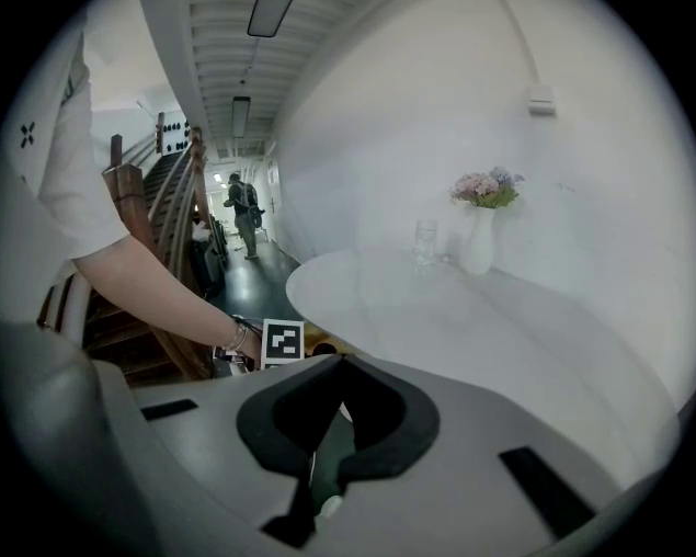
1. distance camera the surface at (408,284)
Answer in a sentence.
Seen from the camera, the surface at (408,284) lies at a depth of 42.0 centimetres.
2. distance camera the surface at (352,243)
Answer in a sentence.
Seen from the camera, the surface at (352,243) lies at a depth of 120.0 centimetres.
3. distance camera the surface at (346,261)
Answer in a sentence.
Seen from the camera, the surface at (346,261) lies at a depth of 58.2 centimetres.
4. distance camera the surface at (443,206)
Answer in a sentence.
Seen from the camera, the surface at (443,206) lies at a depth of 57.6 centimetres.
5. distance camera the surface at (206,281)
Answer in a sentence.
Seen from the camera, the surface at (206,281) lies at a depth of 165.8 centimetres.
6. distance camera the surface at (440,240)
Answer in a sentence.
Seen from the camera, the surface at (440,240) lies at a depth of 63.5 centimetres.
